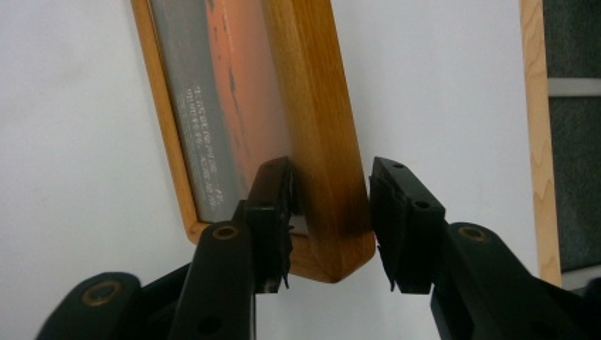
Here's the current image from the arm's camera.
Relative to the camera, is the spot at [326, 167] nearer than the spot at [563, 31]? Yes
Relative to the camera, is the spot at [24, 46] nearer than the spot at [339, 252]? No
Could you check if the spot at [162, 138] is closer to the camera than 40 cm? Yes
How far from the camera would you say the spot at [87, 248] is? Roughly 17.3 cm.
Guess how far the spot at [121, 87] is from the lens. The camera is 17.6 cm from the spot at [121, 87].
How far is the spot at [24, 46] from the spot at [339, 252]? approx 19.5 cm
